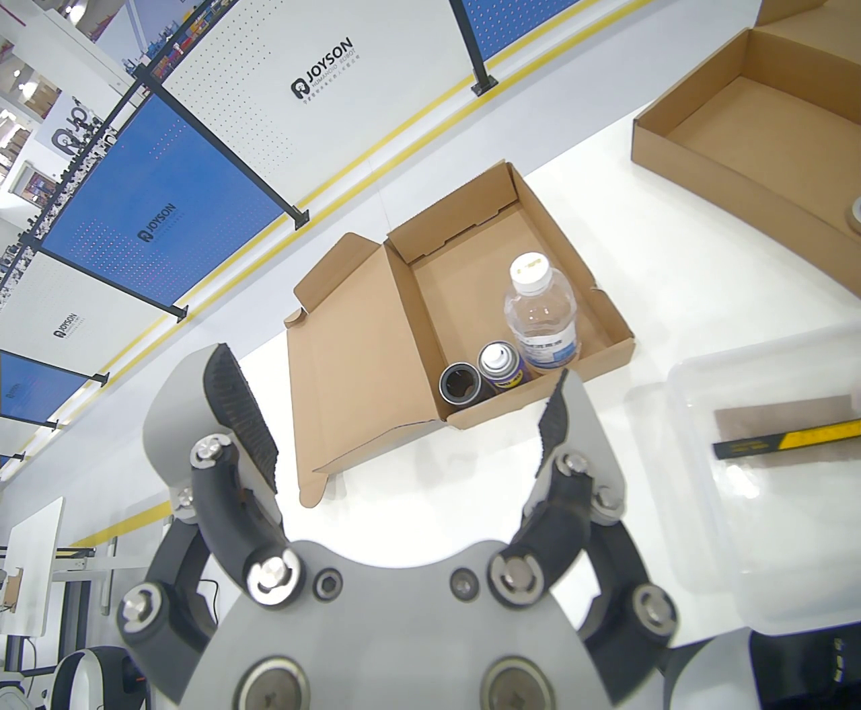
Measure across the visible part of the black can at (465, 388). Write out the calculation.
True size ≈ 5.2 cm
Opposite edges: (452, 364), (474, 404)
Size in the image = √((474 − 452)² + (404 − 364)²) = 46 px
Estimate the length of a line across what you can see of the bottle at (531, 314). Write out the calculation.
True size ≈ 6.1 cm
Opposite edges: (507, 323), (575, 298)
Size in the image = √((575 − 507)² + (323 − 298)²) = 72 px
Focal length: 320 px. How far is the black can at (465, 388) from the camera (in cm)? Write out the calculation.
Distance = focal length × true size ÷ size in the image = 320 × 5.2 ÷ 46 = 36.2 cm
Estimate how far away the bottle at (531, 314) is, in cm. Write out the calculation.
Distance = focal length × true size ÷ size in the image = 320 × 6.1 ÷ 72 = 27.1 cm
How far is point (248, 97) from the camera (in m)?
1.711
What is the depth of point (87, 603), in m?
2.222
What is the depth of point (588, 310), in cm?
39.2
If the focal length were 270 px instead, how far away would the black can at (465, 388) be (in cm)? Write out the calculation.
Distance = focal length × true size ÷ size in the image = 270 × 5.2 ÷ 46 = 30.5 cm
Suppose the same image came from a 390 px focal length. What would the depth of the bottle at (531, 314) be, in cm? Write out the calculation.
Distance = focal length × true size ÷ size in the image = 390 × 6.1 ÷ 72 = 33.0 cm
